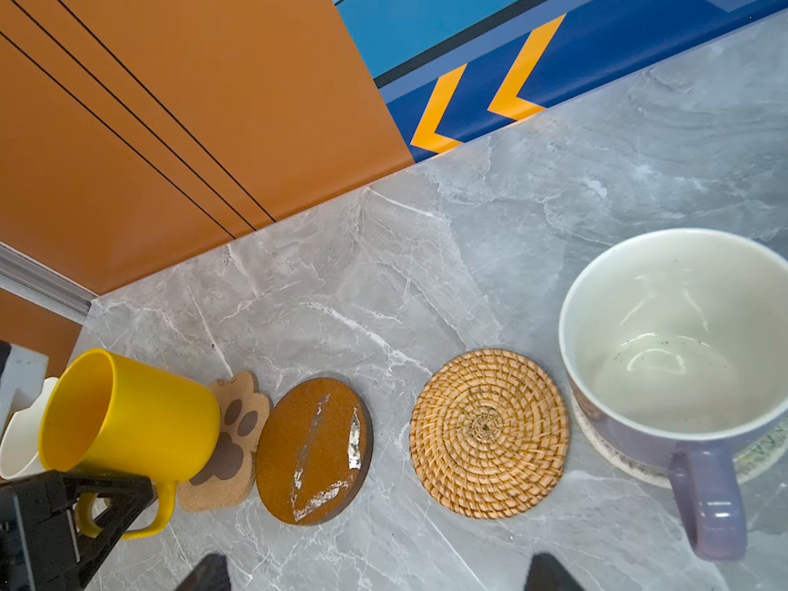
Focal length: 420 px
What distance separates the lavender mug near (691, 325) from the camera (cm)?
Roughly 22 centimetres.

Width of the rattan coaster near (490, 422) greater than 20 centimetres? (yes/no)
No.

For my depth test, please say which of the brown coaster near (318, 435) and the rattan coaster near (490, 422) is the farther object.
The brown coaster.

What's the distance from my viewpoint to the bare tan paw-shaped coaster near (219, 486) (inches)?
Roughly 14 inches.

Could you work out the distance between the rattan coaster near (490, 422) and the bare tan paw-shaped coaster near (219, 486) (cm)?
Roughly 24 centimetres.

